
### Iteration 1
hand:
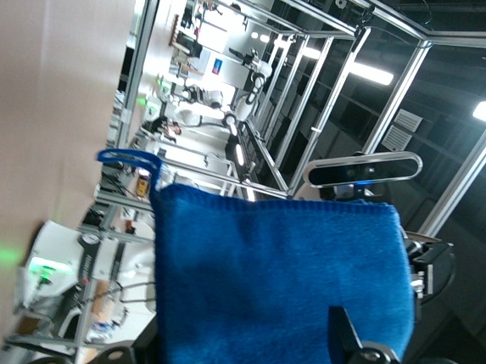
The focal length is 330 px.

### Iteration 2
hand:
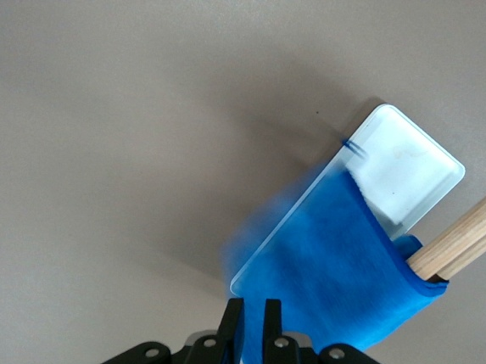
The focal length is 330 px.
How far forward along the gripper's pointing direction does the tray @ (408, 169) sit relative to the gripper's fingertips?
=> About 14.3 cm along the axis.
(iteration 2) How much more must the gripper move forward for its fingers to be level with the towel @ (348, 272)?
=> I'd say 6.0 cm.
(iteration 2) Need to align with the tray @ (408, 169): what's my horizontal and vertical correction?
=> 13.3 cm to the right and 8.5 cm up, then it's aligned.
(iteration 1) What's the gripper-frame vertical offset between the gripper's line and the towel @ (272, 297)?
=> Move 2.3 cm up.
